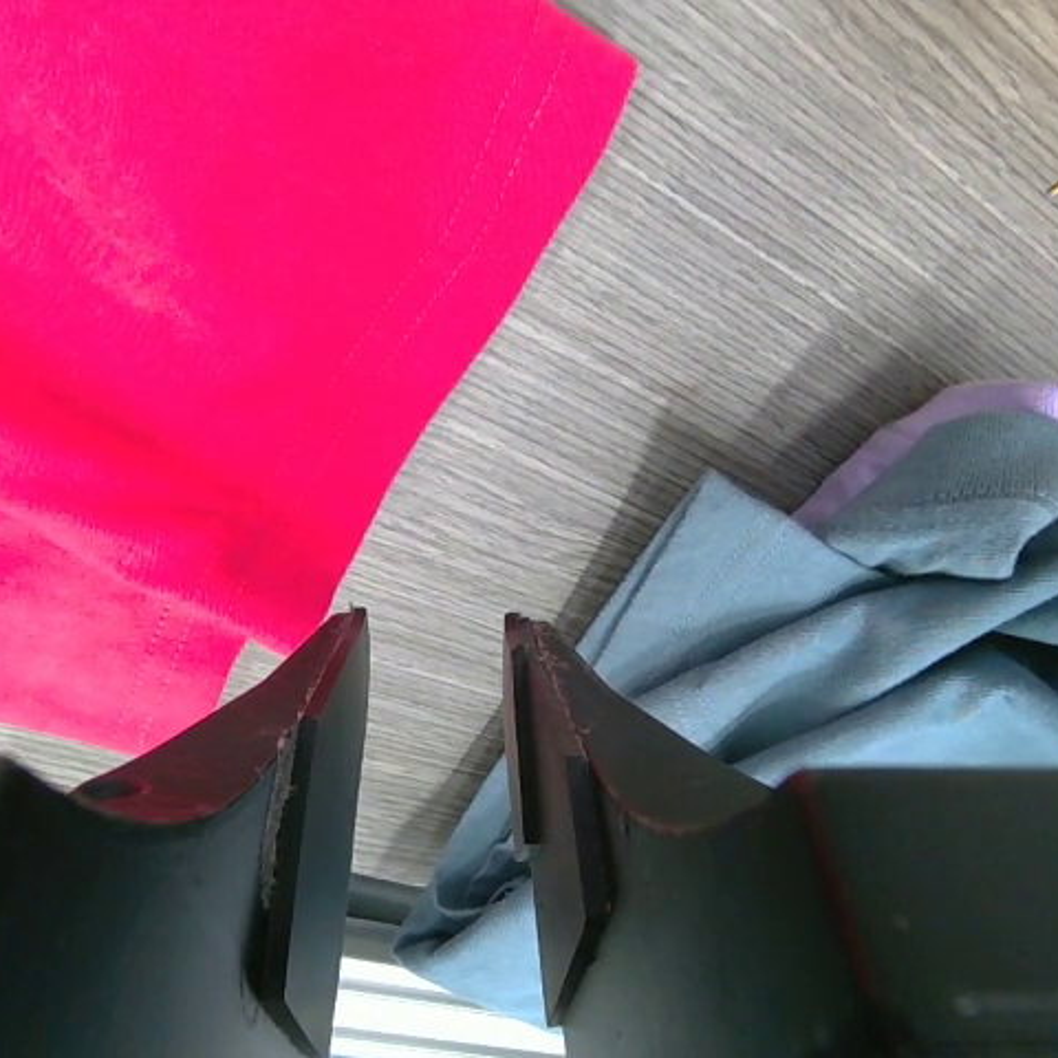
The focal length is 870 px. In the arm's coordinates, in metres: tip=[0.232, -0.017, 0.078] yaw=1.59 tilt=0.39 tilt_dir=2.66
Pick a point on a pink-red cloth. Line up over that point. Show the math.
Pink-red cloth: pixel (126, 285)
Going straight down, the gripper lands at: (388, 463)
Offset right in the picture ≈ -0.050 m
Offset up in the picture ≈ 0.048 m
Picture right, in the arm's axes = (cos(yaw), sin(yaw)) = (cos(1.59), sin(1.59)) = (-0.019, 1.000)
Picture up, in the arm's axes = (-sin(yaw), cos(yaw)) = (-1.000, -0.019)
Move = offset right · picture right + offset up · picture up = -0.050 · (-0.019, 1.000) + 0.048 · (-1.000, -0.019) = (-0.047, -0.051) m
Target = tip + move = (0.232, -0.017) + (-0.047, -0.051) = (0.185, -0.068) m
Distance to move = √((-0.047)² + (-0.051)²) = 0.069 m
Lined up before moving (within 0.02 m)? 0.069 ≥ 0.02, so no
